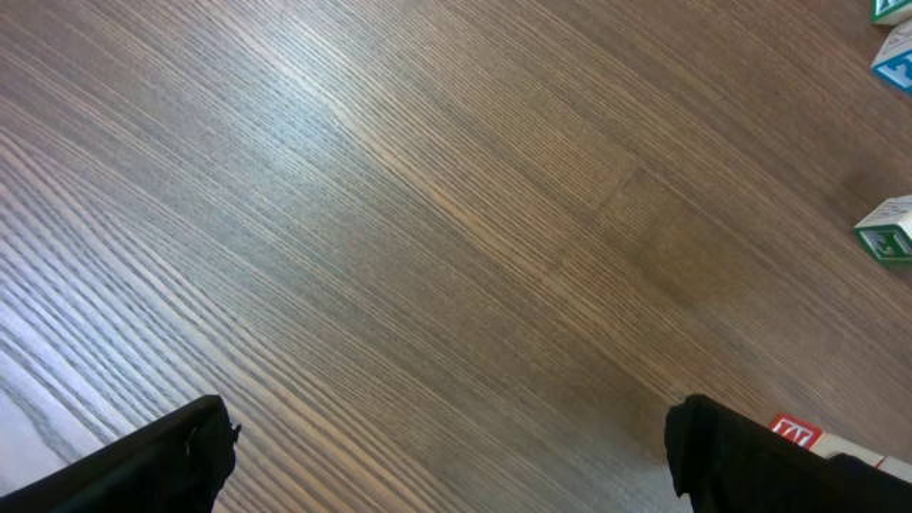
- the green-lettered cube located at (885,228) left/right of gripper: Right
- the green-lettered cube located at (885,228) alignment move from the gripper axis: Right: 253 millimetres, then down: 32 millimetres
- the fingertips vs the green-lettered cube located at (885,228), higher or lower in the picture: Lower
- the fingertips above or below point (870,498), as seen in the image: Above
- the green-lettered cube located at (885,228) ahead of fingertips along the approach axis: 181 millimetres
